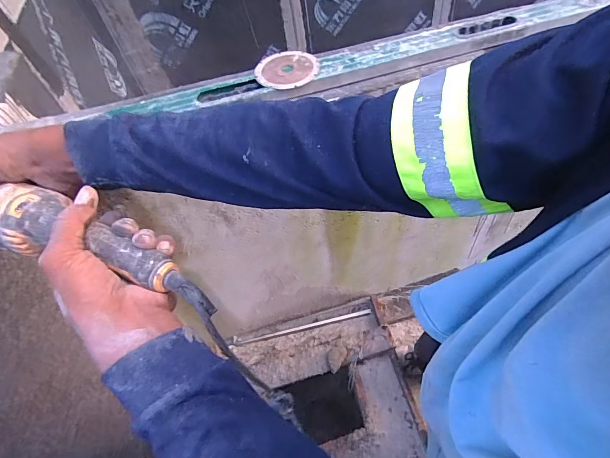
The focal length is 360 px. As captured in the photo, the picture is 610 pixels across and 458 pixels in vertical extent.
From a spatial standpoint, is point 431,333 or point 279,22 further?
point 279,22

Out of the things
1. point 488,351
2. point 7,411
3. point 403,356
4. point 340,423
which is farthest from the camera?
point 403,356

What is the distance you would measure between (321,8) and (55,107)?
140.2 centimetres

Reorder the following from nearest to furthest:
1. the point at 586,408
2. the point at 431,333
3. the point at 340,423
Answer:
1. the point at 586,408
2. the point at 431,333
3. the point at 340,423

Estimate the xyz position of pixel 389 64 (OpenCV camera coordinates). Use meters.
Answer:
(0.143, -0.275, 0.585)

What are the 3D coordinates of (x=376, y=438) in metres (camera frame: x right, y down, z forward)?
(0.200, 0.572, 0.958)

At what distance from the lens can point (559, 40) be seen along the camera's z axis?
191 mm

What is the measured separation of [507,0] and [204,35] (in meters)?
1.93

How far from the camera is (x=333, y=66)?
1.944ft

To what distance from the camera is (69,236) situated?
0.29 metres

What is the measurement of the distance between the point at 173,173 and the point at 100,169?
71 mm

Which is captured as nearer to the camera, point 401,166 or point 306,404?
point 401,166

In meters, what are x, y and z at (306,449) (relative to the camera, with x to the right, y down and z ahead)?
(0.003, 0.165, 0.269)

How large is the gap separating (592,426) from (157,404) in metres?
0.25

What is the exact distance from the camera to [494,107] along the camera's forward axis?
0.658ft

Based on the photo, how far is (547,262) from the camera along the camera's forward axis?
0.19 meters

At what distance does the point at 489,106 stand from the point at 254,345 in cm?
109.0

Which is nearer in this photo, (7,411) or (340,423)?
(7,411)

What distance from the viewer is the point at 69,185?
0.37 metres

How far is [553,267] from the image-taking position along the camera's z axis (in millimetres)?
184

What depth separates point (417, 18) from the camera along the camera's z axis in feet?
6.94

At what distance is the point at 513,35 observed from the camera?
23.41 inches

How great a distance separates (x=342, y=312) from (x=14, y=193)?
3.182ft
